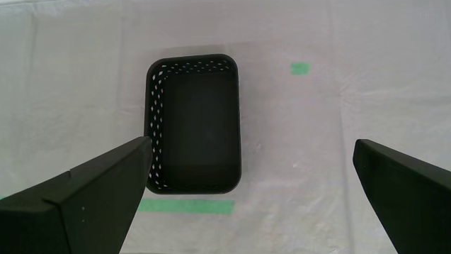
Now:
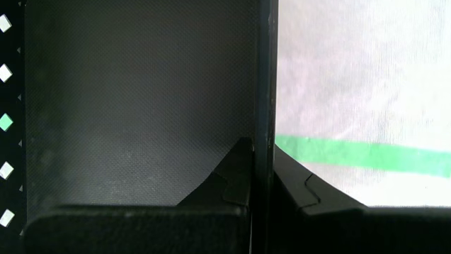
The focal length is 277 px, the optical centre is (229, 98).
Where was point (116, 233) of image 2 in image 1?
on the gripper
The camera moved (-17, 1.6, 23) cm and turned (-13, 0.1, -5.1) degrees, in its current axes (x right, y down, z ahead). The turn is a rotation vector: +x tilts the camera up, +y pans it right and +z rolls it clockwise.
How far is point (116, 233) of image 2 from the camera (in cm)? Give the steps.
Same point in image 1: it moves with the camera, so can't triangulate
Estimated depth ~ 3.6 cm
